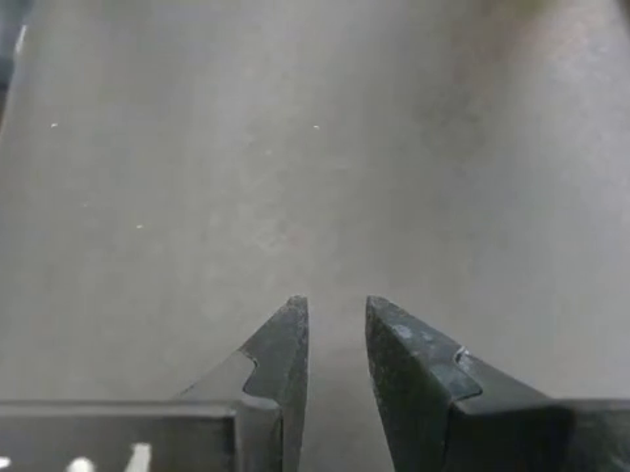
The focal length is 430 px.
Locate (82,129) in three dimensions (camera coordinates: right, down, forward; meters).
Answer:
(-0.104, -0.048, 0.185)

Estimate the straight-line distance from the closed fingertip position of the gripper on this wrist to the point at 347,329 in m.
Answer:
0.051

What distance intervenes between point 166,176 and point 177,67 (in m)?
0.062

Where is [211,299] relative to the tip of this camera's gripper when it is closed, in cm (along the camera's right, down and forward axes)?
(-4.6, 0.4, 4.9)

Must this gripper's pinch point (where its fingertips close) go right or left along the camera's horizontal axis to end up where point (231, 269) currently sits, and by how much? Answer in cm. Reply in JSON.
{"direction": "left", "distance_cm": 3.9}

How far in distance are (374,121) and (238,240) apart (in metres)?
0.085

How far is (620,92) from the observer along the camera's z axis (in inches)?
8.50

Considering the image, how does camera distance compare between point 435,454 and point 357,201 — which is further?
point 357,201

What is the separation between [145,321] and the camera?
15.3cm

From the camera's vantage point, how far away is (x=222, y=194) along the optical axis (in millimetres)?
177

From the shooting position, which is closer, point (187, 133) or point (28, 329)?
point (28, 329)

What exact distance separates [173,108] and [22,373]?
0.124 m

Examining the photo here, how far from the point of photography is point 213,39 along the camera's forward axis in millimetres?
213

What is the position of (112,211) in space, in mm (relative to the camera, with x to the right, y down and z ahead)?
(-83, -10, 170)

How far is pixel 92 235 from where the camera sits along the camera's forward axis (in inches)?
6.50

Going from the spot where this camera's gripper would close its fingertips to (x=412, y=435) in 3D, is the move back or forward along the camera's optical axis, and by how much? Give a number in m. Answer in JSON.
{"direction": "back", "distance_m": 0.034}

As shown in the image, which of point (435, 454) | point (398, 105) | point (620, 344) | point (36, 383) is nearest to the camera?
point (435, 454)

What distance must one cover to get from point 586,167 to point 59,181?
0.758 ft

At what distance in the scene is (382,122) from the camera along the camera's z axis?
198mm

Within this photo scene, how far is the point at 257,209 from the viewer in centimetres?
17.5

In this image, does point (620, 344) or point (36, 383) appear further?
point (620, 344)

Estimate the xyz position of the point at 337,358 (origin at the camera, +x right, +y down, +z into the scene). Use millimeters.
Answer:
(8, 44, 153)

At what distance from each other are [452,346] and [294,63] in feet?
0.568

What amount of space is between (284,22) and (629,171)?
0.592 feet

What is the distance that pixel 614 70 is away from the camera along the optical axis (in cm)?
22.2

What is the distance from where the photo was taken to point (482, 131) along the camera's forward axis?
20.0 cm

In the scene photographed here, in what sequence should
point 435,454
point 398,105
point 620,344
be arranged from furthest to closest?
point 398,105 > point 620,344 > point 435,454
